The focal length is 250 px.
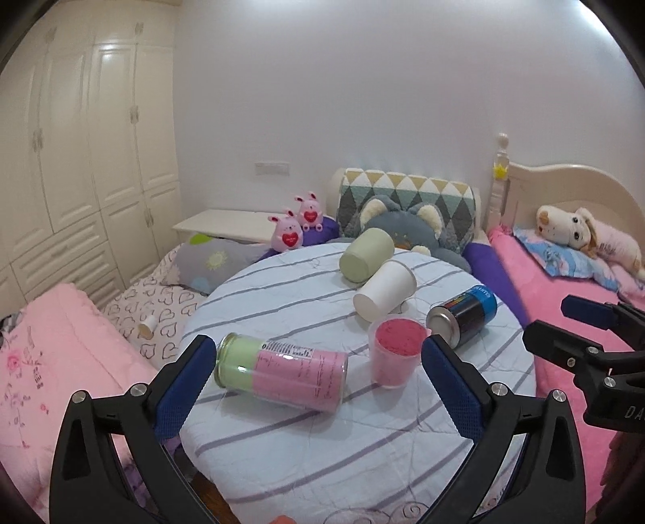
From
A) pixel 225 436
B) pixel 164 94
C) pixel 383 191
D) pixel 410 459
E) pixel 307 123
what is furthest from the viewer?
pixel 164 94

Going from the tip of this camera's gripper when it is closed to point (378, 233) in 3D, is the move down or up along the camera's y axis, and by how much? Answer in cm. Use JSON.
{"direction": "up", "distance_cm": 9.5}

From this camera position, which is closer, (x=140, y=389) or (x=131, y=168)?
(x=140, y=389)

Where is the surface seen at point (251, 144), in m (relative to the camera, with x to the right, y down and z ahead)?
(-0.425, -0.778, 1.430)

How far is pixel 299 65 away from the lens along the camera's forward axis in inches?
42.23

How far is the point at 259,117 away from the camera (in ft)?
4.32

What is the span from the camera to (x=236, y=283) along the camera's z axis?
45.7 cm

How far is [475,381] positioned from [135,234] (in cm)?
202.7

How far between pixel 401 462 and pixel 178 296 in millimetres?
1209

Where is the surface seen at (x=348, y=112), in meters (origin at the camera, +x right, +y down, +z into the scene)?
(0.163, -0.809, 1.134)

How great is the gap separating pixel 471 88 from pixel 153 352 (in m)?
1.86

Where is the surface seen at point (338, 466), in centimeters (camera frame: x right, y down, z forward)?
(2.0, 18.9, 17.7)

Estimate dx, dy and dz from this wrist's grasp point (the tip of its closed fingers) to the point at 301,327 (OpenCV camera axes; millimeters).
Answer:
(-23, 56, 224)

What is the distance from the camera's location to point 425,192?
1040mm

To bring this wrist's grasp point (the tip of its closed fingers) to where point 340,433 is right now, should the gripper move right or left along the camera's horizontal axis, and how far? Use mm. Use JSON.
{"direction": "right", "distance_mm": 24}

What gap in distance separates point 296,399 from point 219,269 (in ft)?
3.32

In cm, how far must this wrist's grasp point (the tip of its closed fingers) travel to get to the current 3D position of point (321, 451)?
15.9

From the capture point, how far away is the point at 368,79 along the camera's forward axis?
1.00 m

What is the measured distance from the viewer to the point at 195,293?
3.700 ft

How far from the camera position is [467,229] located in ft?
3.18

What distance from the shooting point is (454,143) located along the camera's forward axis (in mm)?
997

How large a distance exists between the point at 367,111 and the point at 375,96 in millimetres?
98

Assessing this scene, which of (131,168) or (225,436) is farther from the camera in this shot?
(131,168)

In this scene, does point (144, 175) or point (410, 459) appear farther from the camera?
point (144, 175)

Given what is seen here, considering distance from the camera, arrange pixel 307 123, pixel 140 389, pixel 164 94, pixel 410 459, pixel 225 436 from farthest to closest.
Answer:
pixel 164 94 → pixel 307 123 → pixel 225 436 → pixel 410 459 → pixel 140 389

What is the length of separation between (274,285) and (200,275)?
849mm

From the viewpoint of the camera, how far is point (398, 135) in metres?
1.10
